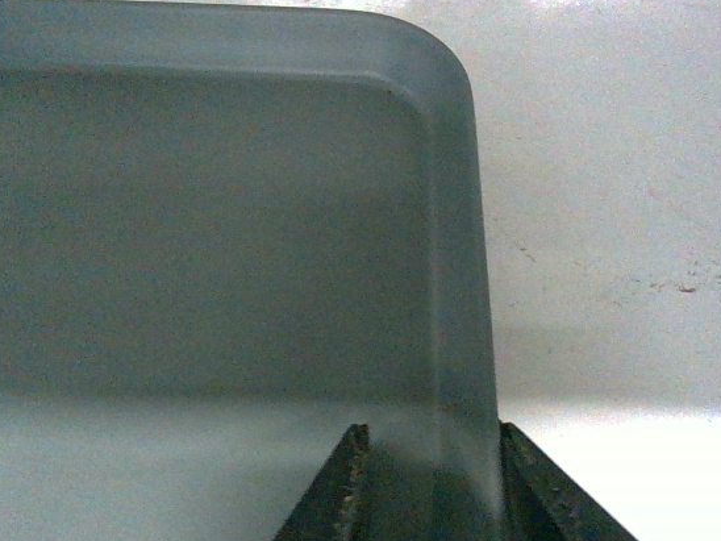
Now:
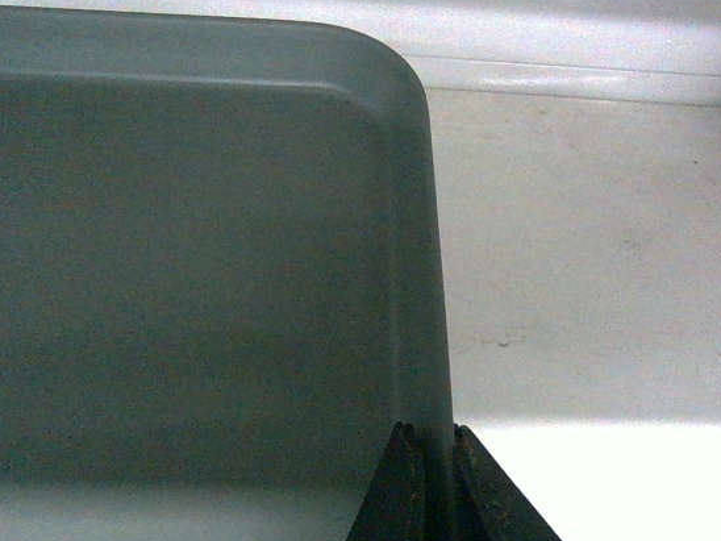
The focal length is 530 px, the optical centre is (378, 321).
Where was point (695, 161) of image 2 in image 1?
out of view
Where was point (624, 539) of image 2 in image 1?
out of view
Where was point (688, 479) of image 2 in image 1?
out of view
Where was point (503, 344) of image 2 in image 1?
[660, 278]
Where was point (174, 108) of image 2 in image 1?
out of view
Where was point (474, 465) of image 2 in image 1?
on the gripper
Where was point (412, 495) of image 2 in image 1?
on the gripper
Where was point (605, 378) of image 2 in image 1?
out of view
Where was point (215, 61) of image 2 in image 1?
out of view
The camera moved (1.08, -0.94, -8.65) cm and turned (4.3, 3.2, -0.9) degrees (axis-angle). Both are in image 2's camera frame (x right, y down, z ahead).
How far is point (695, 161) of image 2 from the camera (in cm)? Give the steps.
In image 1: out of view, so can't triangulate
Depth by eye ~ 29.9 cm
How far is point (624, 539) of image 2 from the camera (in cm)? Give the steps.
In image 1: out of view, so can't triangulate
Depth by eye ~ 18.3 cm
